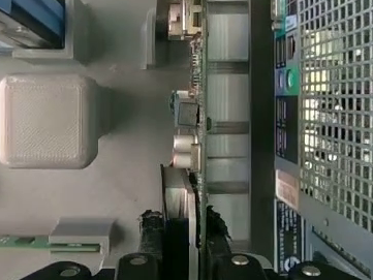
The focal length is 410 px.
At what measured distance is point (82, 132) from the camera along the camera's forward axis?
4.84 inches

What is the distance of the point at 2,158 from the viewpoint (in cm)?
12.2

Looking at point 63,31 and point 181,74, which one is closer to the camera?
point 63,31

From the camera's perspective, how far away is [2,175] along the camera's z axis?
0.846 ft

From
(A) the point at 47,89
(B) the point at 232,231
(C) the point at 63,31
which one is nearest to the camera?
(A) the point at 47,89

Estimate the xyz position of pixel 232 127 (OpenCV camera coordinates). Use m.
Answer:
(0.031, -0.008, 0.273)

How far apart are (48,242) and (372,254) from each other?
179 mm

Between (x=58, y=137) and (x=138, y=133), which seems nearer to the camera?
(x=58, y=137)

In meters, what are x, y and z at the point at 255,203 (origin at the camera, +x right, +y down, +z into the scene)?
(0.043, 0.040, 0.265)

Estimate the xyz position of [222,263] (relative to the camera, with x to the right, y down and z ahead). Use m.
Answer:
(0.009, 0.033, 0.112)

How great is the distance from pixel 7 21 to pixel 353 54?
0.448ft

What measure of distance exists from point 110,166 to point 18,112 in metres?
0.146

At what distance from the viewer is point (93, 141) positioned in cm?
12.9

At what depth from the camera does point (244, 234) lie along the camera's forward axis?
0.911 ft

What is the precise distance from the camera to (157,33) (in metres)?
0.227

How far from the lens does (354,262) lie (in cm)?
17.2

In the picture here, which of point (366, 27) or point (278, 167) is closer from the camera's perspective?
point (366, 27)

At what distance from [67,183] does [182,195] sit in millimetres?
138

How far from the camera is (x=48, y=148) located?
122mm

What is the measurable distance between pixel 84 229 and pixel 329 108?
16.1 cm

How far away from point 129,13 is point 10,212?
0.491ft

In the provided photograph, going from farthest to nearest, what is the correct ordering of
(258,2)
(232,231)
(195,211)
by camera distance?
(232,231), (258,2), (195,211)

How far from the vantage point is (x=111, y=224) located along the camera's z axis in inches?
10.56
